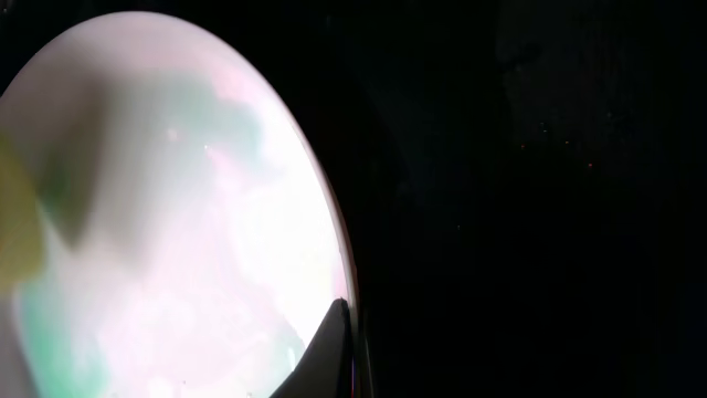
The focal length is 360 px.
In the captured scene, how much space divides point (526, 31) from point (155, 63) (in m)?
0.119

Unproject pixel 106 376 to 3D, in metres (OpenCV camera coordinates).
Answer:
(-0.095, 0.070, 0.138)

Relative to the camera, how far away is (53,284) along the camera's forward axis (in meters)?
0.152

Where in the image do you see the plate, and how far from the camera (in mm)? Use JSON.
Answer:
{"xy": [166, 221], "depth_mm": 130}

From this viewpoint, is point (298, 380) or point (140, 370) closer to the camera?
point (298, 380)

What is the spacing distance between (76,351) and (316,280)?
0.378ft

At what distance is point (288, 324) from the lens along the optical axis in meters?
0.110

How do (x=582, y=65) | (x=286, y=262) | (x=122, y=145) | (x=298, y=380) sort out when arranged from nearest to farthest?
(x=298, y=380), (x=582, y=65), (x=286, y=262), (x=122, y=145)

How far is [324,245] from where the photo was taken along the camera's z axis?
104 mm

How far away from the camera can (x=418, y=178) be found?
0.095m

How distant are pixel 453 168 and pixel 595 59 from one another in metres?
0.041

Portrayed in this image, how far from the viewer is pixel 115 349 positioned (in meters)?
0.136

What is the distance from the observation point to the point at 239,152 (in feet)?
0.384

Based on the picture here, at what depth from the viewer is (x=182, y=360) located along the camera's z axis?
0.125 metres

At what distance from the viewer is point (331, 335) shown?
0.249 feet

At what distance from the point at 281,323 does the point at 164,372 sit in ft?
0.178

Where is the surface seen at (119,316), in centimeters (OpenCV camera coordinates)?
(-8.8, 4.6, 13.6)

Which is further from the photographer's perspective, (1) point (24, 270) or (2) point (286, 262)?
(1) point (24, 270)
